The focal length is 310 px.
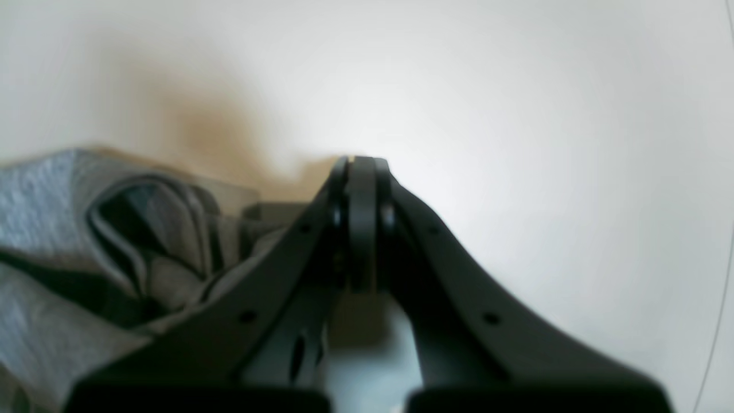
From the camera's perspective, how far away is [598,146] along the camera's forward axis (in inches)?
4.29

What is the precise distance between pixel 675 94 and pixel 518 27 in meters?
0.063

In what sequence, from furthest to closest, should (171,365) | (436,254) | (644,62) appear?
(644,62) > (436,254) > (171,365)

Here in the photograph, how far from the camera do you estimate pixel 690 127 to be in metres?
0.112

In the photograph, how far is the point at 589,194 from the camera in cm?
11.2

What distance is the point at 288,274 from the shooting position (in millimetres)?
68

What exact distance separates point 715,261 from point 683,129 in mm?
56

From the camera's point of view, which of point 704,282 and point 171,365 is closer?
point 171,365

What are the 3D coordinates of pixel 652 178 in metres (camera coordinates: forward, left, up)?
(0.113, -0.103, 0.010)

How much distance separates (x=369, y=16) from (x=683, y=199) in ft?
0.433

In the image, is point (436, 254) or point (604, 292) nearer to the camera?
point (436, 254)

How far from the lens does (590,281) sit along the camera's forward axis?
11.7 cm

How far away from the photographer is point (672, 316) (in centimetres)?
12.4

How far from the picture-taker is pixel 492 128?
106mm

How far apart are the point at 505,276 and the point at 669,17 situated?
0.106 m

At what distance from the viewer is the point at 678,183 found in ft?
0.376

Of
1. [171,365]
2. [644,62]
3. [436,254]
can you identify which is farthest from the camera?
[644,62]

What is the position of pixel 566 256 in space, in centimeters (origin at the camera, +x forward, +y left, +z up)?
(11.5, -7.3, -1.8)

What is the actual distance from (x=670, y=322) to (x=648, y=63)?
0.100 metres

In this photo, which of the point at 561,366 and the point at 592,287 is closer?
the point at 561,366

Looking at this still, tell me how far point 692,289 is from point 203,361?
0.564 feet

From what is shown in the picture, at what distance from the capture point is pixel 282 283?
66mm

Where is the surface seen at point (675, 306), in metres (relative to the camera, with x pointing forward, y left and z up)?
(0.123, -0.122, -0.040)
